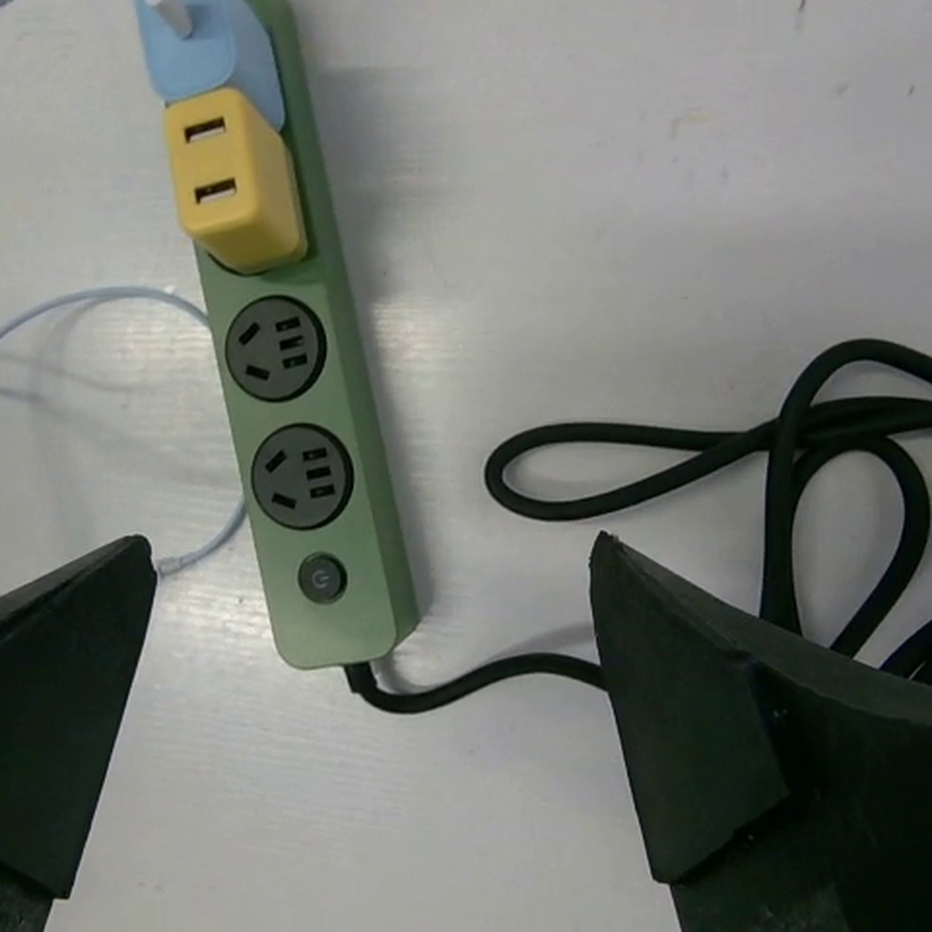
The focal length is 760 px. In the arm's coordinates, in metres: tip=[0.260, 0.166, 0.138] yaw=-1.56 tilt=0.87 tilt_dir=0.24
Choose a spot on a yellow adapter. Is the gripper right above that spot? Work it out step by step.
Yellow adapter: pixel (233, 175)
Going straight down, the gripper lands at: (479, 502)
Gap right in the picture ~ -0.055 m
Gap up in the picture ~ 0.096 m
Picture right, in the arm's axes = (cos(yaw), sin(yaw)) = (cos(-1.56), sin(-1.56)) = (0.011, -1.000)
Picture up, in the arm's axes = (-sin(yaw), cos(yaw)) = (1.000, 0.011)
Move = gap right * picture right + gap up * picture up = -0.055 * (0.011, -1.000) + 0.096 * (1.000, 0.011) = (0.095, 0.056) m
Goal = tip + move = (0.260, 0.166) + (0.095, 0.056) = (0.355, 0.222) m
Length of the move = sqrt(0.095**2 + 0.056**2) = 0.110 m
Lined up (within 0.02 m)? 0.110 >= 0.02, so no
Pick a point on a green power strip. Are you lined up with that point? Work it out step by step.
Green power strip: pixel (336, 581)
Going straight down, the gripper lands at: (479, 502)
Gap right in the picture ~ -0.043 m
Gap up in the picture ~ -0.026 m
Picture right, in the arm's axes = (cos(yaw), sin(yaw)) = (cos(-1.56), sin(-1.56)) = (0.011, -1.000)
Picture up, in the arm's axes = (-sin(yaw), cos(yaw)) = (1.000, 0.011)
Move = gap right * picture right + gap up * picture up = -0.043 * (0.011, -1.000) + (-0.026) * (1.000, 0.011) = (-0.026, 0.043) m
Goal = tip + move = (0.260, 0.166) + (-0.026, 0.043) = (0.234, 0.209) m
Length of the move = sqrt((-0.026)**2 + 0.043**2) = 0.050 m
Lined up (within 0.02 m)? 0.050 >= 0.02, so no
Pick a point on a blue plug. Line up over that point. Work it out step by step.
Blue plug: pixel (226, 49)
Going straight down, the gripper lands at: (479, 502)
Gap right in the picture ~ -0.060 m
Gap up in the picture ~ 0.134 m
Picture right, in the arm's axes = (cos(yaw), sin(yaw)) = (cos(-1.56), sin(-1.56)) = (0.011, -1.000)
Picture up, in the arm's axes = (-sin(yaw), cos(yaw)) = (1.000, 0.011)
Move = gap right * picture right + gap up * picture up = -0.060 * (0.011, -1.000) + 0.134 * (1.000, 0.011) = (0.133, 0.061) m
Goal = tip + move = (0.260, 0.166) + (0.133, 0.061) = (0.393, 0.227) m
Length of the move = sqrt(0.133**2 + 0.061**2) = 0.146 m
Lined up to begin with (within 0.02 m)? 0.146 >= 0.02, so no
